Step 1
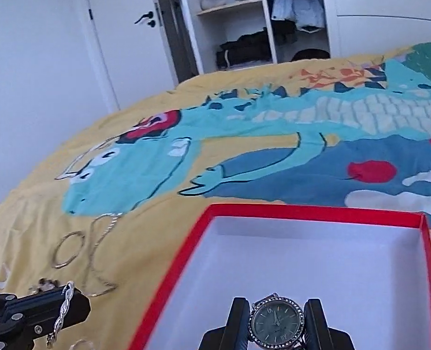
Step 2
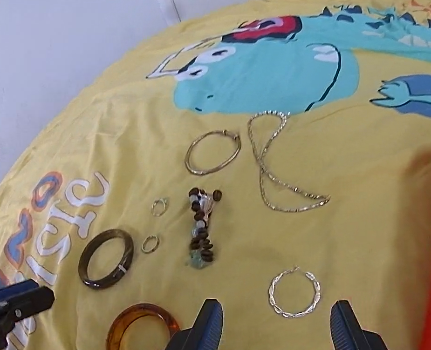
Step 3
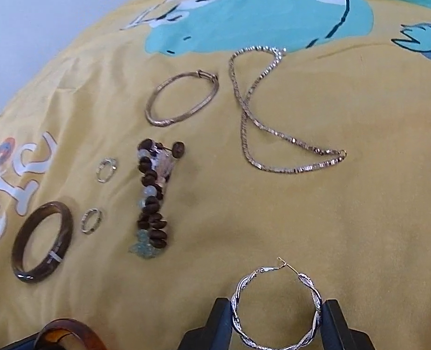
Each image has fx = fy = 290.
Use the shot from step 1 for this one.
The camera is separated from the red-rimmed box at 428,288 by 146 mm.
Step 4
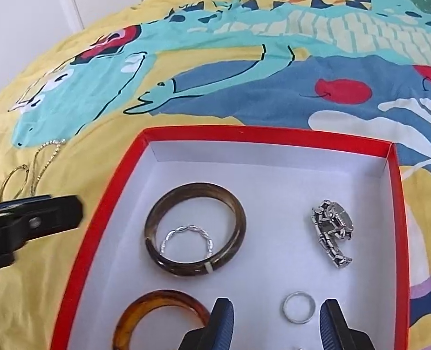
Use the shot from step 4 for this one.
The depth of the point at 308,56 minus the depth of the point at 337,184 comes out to 146 mm.
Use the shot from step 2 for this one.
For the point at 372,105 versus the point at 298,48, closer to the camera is the point at 372,105.
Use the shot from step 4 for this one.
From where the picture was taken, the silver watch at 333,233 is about 175 mm away.
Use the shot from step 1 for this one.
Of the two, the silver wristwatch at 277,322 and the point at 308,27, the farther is the point at 308,27.
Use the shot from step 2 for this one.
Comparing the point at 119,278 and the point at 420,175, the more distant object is the point at 119,278.
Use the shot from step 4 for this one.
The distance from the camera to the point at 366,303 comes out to 144 mm.
